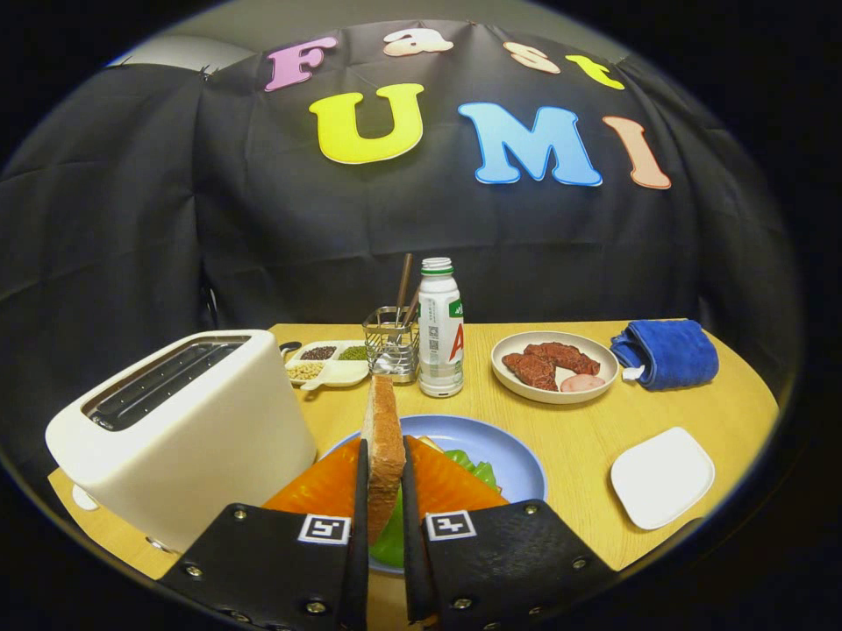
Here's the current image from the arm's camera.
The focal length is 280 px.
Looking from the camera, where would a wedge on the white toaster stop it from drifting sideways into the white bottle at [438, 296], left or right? right
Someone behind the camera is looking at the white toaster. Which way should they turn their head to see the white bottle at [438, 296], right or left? right
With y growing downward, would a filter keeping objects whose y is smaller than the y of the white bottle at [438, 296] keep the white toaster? no
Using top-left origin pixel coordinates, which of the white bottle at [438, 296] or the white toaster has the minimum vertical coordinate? the white bottle
